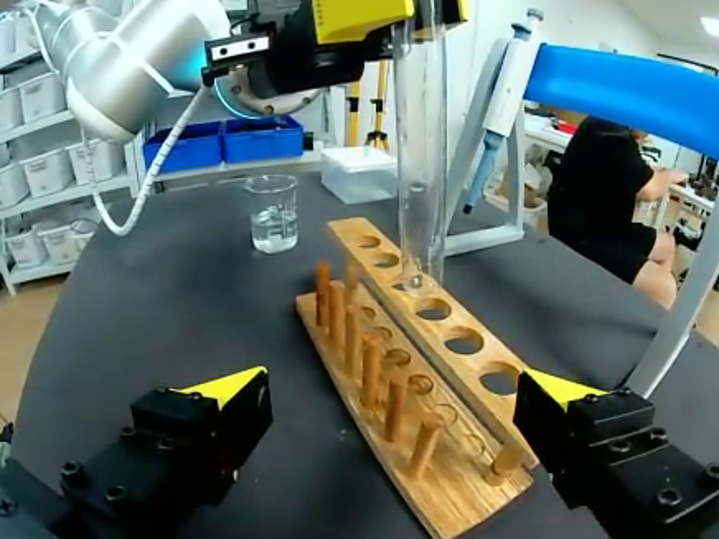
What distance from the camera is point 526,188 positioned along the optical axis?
2114 millimetres

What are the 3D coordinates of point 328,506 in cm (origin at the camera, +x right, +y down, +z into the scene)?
(-2.2, 14.0, 17.0)

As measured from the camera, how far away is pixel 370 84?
215.6cm

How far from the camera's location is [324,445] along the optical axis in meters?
0.208

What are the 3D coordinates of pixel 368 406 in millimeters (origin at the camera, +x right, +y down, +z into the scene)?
(4, 90, 217)

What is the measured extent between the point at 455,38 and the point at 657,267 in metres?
2.329

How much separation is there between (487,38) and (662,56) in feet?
13.508

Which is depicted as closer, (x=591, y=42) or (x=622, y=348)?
(x=622, y=348)

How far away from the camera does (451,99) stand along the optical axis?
250.9cm

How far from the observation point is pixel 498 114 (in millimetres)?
287

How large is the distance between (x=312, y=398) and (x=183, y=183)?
2.047 metres

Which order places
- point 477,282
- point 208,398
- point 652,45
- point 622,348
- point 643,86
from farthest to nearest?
1. point 652,45
2. point 477,282
3. point 622,348
4. point 643,86
5. point 208,398

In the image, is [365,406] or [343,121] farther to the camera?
[343,121]

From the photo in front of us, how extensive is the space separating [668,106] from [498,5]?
311.0cm

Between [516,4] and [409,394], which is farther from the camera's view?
[516,4]

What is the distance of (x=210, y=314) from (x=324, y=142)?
189.1 cm

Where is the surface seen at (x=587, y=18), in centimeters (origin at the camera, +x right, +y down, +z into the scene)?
(249.1, -282.0, 249.6)

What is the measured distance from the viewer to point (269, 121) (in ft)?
6.548

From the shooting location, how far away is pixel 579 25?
2519 millimetres

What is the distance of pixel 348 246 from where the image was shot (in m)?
0.259

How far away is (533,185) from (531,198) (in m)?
0.508

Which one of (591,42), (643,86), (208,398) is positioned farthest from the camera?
(591,42)

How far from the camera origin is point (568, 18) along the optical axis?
2442mm
